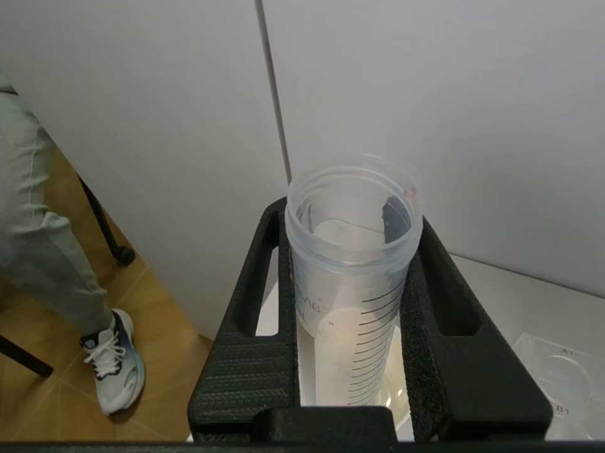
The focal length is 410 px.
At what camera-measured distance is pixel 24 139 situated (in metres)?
0.882

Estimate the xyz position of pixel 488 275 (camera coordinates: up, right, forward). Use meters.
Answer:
(-0.045, 0.173, 0.375)

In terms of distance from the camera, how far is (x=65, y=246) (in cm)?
88.8

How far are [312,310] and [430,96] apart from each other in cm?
22.2

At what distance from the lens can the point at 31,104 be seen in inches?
23.06

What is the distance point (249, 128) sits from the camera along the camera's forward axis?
392 mm

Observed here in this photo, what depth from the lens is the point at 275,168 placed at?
1.376 ft

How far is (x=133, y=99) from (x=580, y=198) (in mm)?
436

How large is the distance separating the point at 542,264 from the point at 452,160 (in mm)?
136

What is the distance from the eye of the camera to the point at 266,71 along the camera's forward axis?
0.326 m

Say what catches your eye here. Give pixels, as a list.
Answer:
- graduated tube (353,251)

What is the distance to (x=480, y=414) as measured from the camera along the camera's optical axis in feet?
0.206

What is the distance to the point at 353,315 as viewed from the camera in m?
0.107

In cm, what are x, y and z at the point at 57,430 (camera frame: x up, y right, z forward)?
(-54.4, -65.5, 108.6)

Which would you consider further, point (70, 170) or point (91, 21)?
point (70, 170)

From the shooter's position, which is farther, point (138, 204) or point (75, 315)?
point (75, 315)

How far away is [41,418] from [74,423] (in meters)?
0.102
